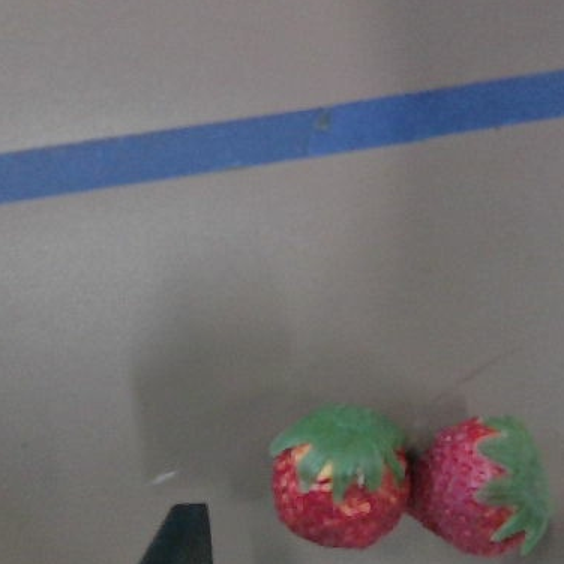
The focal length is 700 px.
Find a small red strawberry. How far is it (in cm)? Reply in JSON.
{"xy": [482, 497], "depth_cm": 15.1}
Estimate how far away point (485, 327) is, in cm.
16.9
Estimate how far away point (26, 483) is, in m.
0.163
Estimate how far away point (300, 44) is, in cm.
14.4
